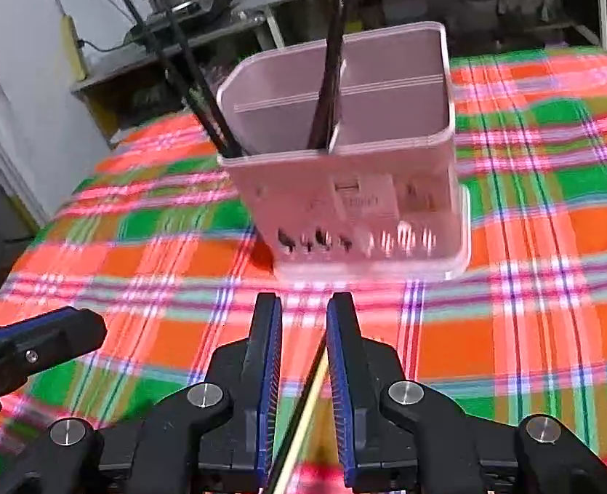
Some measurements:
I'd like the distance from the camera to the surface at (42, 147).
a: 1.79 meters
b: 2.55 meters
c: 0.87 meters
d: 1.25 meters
d

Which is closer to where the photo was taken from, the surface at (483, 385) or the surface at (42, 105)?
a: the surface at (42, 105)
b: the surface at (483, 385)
b

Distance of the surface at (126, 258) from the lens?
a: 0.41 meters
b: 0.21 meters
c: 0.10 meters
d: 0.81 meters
a

